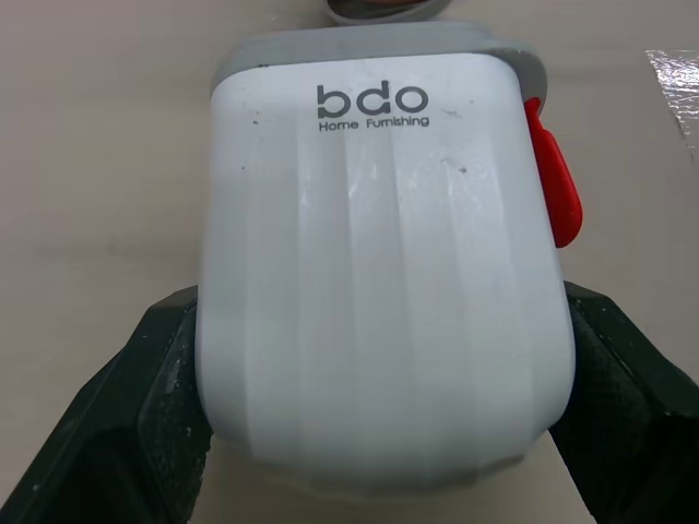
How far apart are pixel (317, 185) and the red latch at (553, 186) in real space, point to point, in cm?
The distance is about 5.0 centimetres.
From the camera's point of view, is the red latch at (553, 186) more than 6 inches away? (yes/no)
No.
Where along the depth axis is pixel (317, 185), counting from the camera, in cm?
Somewhere near 6.9 centimetres.
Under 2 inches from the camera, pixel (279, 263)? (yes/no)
No.
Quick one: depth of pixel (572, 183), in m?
Pixel (572, 183) sits about 0.086 metres away.
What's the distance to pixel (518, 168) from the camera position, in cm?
Roughly 7.3 centimetres from the viewpoint.
